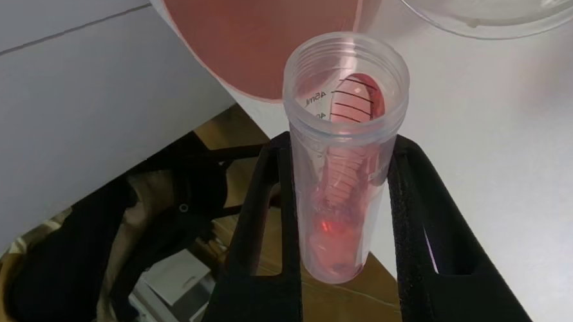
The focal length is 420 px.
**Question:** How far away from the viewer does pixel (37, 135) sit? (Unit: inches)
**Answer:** 18.3 in

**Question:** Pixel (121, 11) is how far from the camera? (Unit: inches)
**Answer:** 15.7 in

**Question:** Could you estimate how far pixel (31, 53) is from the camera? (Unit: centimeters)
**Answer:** 35.9 cm

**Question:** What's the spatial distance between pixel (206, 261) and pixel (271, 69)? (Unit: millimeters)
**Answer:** 2536 mm

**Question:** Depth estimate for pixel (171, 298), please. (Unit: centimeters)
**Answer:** 248.5 cm

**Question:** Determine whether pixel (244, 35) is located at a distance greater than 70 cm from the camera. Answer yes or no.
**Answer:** No

